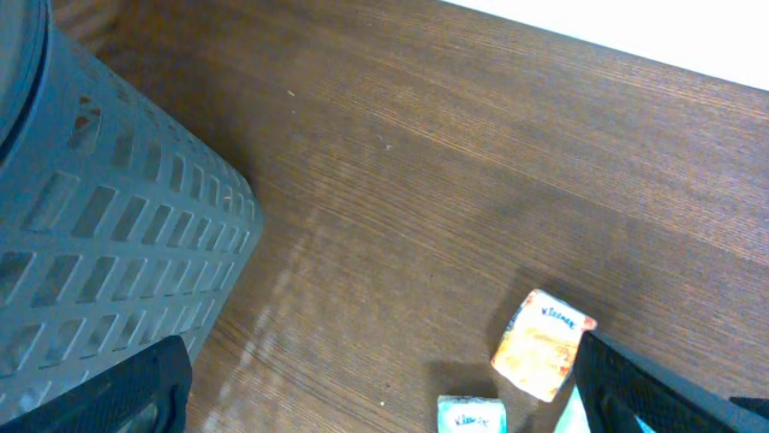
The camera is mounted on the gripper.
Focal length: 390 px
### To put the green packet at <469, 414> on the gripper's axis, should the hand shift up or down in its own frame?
down

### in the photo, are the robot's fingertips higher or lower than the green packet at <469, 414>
higher

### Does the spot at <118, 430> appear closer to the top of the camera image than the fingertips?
no

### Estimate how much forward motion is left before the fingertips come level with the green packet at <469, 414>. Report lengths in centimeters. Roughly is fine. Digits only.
14

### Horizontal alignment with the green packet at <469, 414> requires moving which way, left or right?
right

